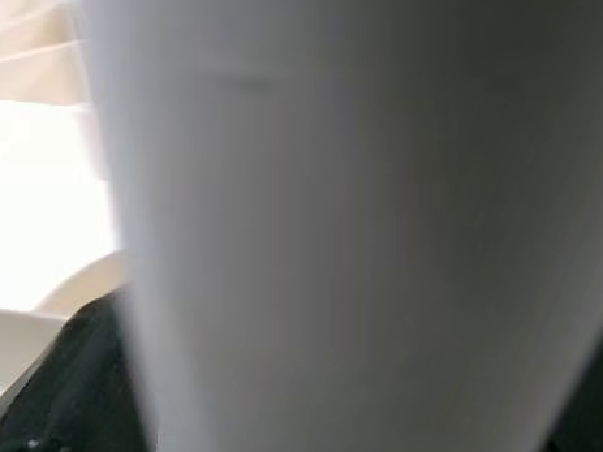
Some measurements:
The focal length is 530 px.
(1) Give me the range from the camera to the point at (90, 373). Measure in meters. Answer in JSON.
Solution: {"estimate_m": 0.063}
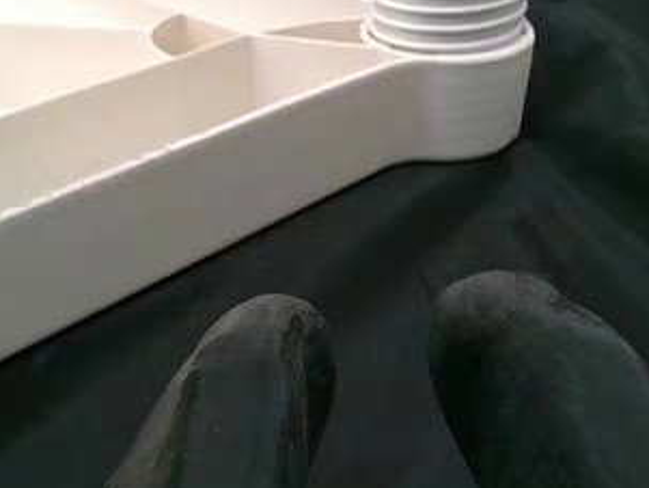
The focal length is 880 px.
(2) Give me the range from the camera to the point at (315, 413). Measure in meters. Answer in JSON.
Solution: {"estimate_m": 0.085}
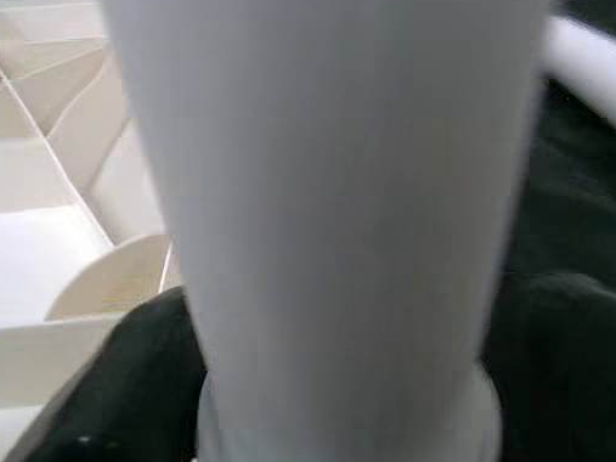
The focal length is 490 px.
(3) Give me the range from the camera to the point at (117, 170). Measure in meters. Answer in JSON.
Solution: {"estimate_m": 0.261}
